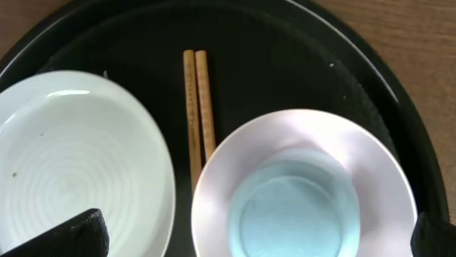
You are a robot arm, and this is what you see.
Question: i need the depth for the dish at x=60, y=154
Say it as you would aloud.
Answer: Twenty-five centimetres.

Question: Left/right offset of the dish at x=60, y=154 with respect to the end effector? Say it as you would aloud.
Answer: Sixteen centimetres to the left.

